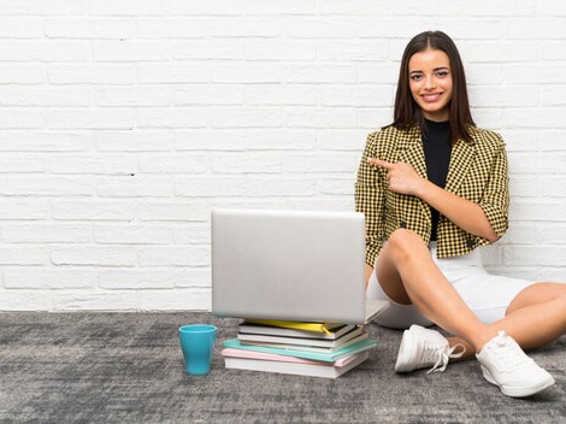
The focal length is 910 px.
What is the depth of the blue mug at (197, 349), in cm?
236.5
